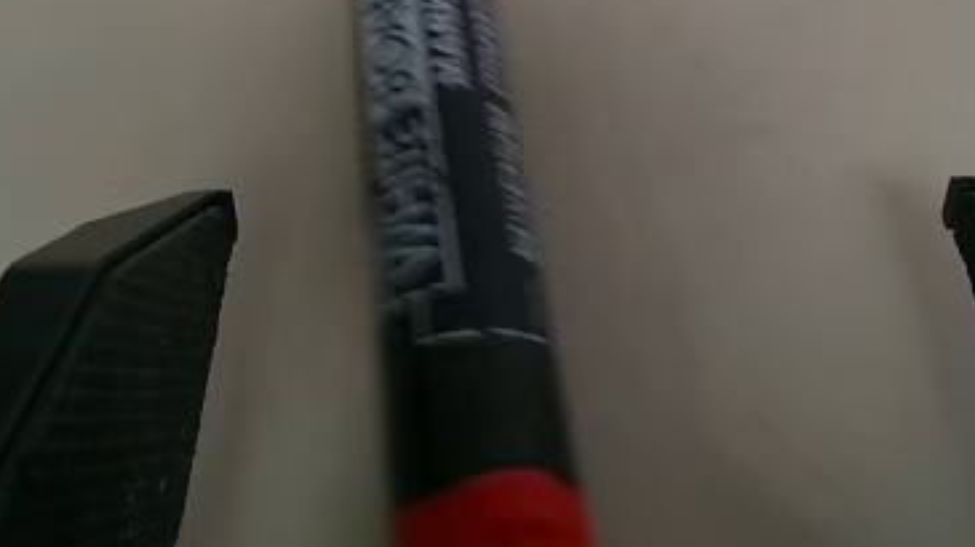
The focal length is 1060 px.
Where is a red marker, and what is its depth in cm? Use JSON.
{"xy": [490, 534], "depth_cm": 9.4}
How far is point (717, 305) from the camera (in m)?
0.120
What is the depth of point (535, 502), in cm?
9.6
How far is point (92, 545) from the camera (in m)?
0.068
